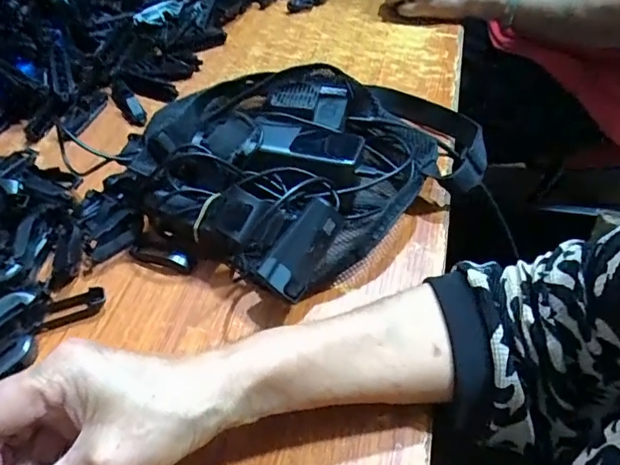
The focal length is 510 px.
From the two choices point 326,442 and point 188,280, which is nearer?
point 326,442

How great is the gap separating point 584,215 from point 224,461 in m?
0.757

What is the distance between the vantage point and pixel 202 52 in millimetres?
626

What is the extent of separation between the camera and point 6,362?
340 mm

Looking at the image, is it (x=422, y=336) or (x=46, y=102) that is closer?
(x=422, y=336)

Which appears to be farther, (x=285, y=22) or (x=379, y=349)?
(x=285, y=22)

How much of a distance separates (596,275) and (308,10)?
55.4 centimetres

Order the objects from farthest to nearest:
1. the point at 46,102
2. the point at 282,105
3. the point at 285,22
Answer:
1. the point at 285,22
2. the point at 46,102
3. the point at 282,105

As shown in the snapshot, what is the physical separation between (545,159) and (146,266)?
730mm

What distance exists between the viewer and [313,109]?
0.462 metres

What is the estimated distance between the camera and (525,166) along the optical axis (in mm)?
903

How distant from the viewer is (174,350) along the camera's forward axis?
362 millimetres

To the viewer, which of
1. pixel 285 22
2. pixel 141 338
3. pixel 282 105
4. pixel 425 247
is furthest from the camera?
pixel 285 22

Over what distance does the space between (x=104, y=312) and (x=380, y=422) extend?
21.3cm

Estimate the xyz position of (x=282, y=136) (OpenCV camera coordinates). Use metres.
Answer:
(-0.023, -0.081, 0.429)

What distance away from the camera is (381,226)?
15.07 inches

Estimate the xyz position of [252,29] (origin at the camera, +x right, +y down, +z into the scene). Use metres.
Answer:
(-0.076, -0.265, 0.669)

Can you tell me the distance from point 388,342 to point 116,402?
150 mm

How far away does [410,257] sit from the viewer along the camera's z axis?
1.365 feet

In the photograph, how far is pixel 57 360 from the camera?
9.30 inches

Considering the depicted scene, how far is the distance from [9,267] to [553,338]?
1.193ft

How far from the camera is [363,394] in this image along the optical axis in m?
0.293

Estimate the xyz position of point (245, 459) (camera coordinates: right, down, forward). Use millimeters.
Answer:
(-39, 137, 309)
